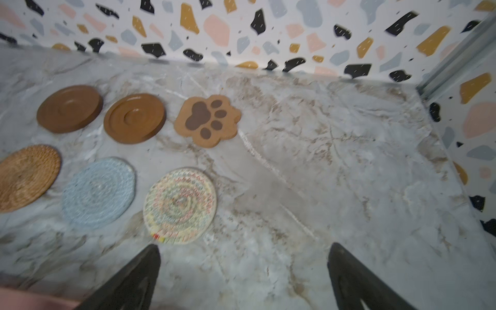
Question: Looking down from my wrist, is the paw-shaped coaster at (x=207, y=119) off to my left?
A. Yes
B. No
Answer: A. Yes

Question: Is the blue coaster at (x=99, y=192) to the gripper's left or to its right?
A. right
B. left
Answer: B. left

Question: How far forward until the jaws are level with the blue coaster at (x=99, y=192)?
A. 0.08 meters
B. 0.15 meters
C. 0.11 meters
D. 0.05 meters
Answer: B. 0.15 meters

Question: Is the paw-shaped coaster at (x=207, y=119) still farther away than 0.43 meters along the line the tool tip is pointing?
A. No
B. Yes
Answer: A. No

